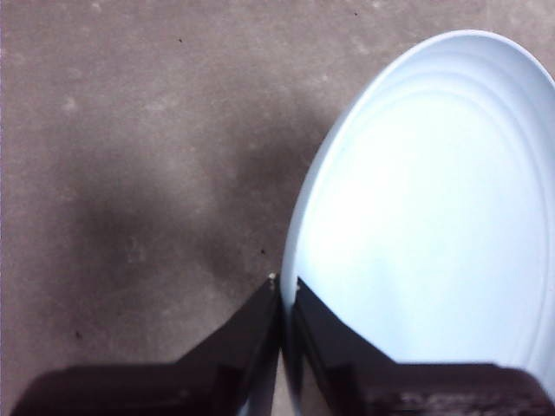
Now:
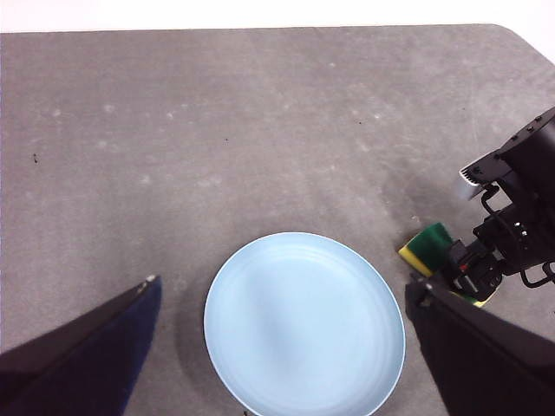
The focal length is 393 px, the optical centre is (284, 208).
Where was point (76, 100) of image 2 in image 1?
out of view
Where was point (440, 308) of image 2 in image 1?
on the gripper
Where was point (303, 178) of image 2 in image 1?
[289, 95]
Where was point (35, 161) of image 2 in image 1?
out of view
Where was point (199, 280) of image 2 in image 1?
[162, 246]
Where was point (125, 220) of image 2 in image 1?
[46, 167]
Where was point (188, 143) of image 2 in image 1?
[127, 47]
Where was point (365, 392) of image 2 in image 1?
hidden
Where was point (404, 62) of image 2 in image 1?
out of view
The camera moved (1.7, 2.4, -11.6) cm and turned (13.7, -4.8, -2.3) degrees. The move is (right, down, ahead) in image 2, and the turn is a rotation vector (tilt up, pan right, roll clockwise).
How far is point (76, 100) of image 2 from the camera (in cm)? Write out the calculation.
Same point in image 1: out of view, so can't triangulate
Depth ≈ 55.3 cm
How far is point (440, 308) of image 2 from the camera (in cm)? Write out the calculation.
Same point in image 1: it moves with the camera, so can't triangulate
Depth ≈ 10.9 cm
